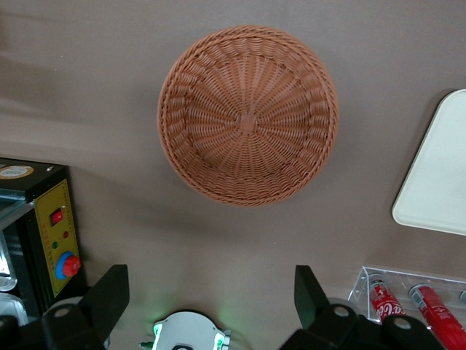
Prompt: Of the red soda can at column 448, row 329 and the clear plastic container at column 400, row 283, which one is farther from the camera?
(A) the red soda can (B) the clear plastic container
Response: B

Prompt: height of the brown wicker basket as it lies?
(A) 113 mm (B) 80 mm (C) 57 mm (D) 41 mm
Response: C

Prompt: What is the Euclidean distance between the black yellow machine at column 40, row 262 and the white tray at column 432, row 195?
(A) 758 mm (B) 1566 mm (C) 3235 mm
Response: A

